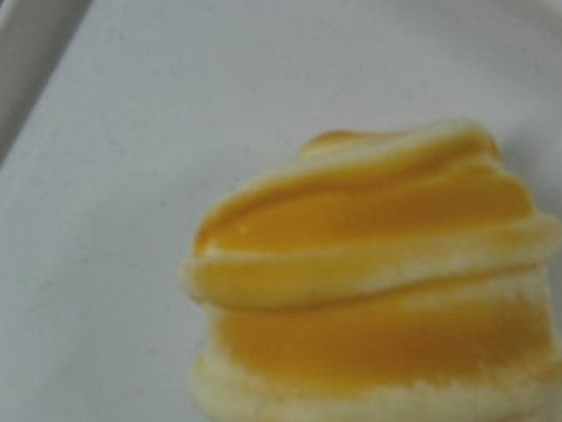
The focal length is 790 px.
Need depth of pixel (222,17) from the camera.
6.2 inches
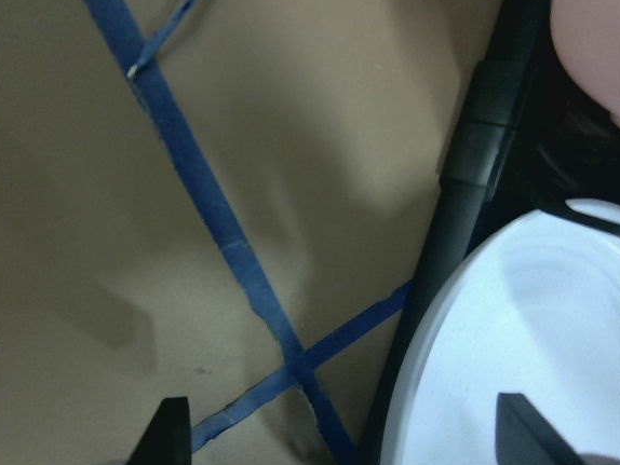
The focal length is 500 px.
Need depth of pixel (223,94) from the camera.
6.2 inches
